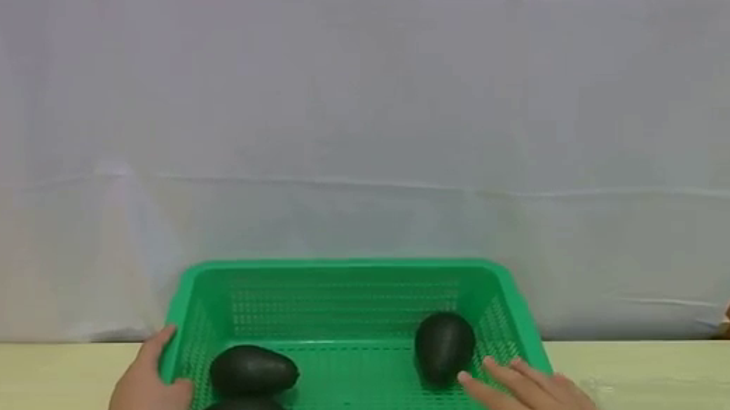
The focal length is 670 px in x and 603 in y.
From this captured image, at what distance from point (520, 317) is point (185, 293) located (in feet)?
1.083

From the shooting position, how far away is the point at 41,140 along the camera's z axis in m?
0.608

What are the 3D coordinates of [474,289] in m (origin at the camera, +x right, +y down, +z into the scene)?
(0.116, 0.101, 0.718)

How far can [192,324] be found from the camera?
639 millimetres

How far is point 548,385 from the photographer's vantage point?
0.501 m

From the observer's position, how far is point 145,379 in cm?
51.7

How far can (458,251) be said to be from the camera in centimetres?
73.0

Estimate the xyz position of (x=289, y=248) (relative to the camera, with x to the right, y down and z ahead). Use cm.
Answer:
(-7.9, 5.1, 69.3)

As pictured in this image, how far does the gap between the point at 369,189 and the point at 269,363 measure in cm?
21.6

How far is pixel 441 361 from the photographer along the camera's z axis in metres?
0.672

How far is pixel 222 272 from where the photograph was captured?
27.37 inches

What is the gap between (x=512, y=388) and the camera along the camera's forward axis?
498mm

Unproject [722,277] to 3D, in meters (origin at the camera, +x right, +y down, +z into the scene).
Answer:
(0.397, 0.093, 0.778)

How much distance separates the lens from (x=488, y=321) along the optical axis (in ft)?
2.262
